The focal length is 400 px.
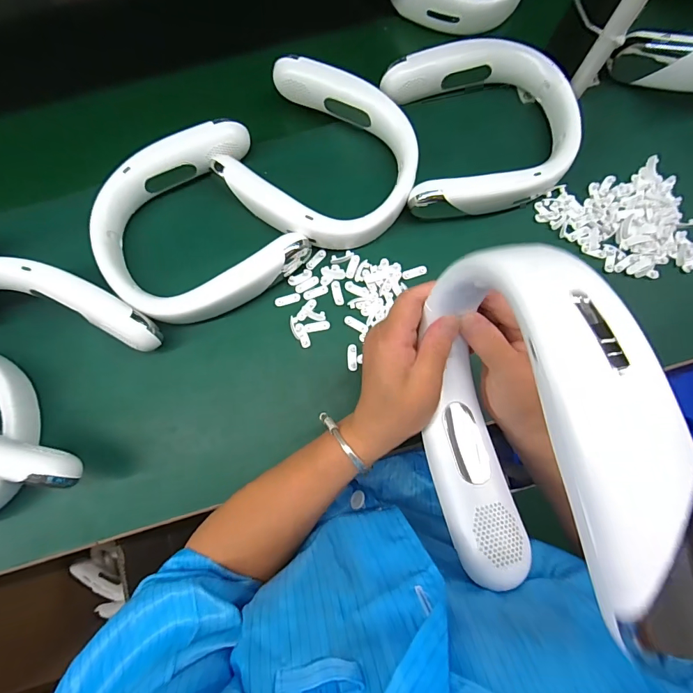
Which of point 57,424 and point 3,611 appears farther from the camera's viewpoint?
point 3,611

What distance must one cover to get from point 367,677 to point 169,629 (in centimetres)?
13.8

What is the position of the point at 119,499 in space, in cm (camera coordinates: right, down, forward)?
(-23.2, 15.6, 41.3)

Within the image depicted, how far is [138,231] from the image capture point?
0.467 m

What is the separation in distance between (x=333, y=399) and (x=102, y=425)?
0.804 feet

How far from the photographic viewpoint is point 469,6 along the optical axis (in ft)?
1.597

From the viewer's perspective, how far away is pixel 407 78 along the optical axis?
18.18 inches

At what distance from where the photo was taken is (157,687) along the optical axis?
0.685 ft

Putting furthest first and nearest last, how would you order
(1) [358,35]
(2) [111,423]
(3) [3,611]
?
1. (3) [3,611]
2. (1) [358,35]
3. (2) [111,423]

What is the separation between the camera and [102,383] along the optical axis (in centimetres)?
43.2

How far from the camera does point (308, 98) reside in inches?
18.26

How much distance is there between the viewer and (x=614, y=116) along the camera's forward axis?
48.6 centimetres

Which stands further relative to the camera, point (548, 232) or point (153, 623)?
point (548, 232)

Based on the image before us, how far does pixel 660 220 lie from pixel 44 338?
27.60 inches

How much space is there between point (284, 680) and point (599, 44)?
23.73 inches

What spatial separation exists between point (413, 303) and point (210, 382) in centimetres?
25.2

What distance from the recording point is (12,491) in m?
0.402

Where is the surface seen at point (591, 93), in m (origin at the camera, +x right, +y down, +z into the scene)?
(0.296, -0.305, 0.488)

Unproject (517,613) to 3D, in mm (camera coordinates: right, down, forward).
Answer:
(105, 163, 247)

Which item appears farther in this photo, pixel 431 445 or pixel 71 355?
pixel 71 355

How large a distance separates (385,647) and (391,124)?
0.468 meters

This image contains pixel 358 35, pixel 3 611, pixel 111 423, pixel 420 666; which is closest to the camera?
pixel 420 666

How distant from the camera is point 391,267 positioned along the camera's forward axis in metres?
0.453
